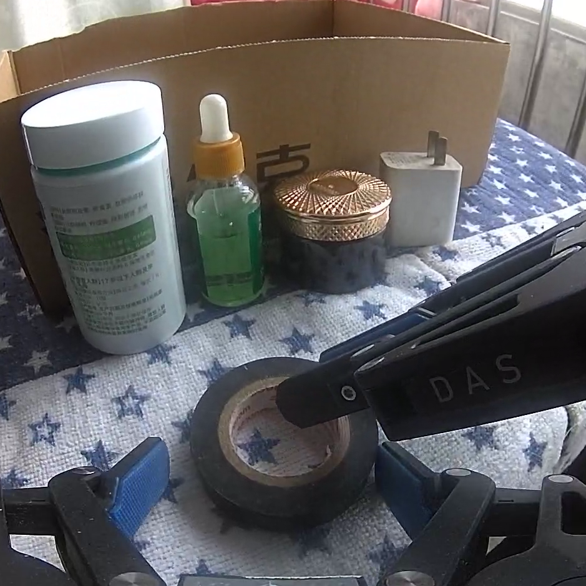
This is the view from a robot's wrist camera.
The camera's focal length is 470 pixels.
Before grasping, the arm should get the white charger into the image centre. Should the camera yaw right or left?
Right.
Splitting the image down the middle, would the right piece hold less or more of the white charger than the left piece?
More.
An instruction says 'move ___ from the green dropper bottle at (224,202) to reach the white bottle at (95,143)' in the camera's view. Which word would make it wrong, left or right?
Right.
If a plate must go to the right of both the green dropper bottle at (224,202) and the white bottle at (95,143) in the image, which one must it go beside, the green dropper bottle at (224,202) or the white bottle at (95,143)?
The green dropper bottle.
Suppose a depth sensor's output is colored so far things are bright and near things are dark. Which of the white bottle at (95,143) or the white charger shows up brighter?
The white charger.
